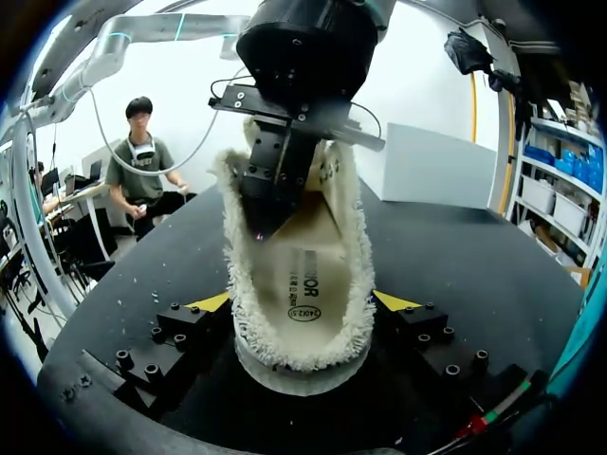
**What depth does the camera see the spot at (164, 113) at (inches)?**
47.6 in

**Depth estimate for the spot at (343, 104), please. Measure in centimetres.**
11.5 cm

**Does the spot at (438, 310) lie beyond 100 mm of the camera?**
no

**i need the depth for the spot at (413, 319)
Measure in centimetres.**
6.6 cm

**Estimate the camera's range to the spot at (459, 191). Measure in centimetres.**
31.6 cm

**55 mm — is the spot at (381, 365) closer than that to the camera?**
no

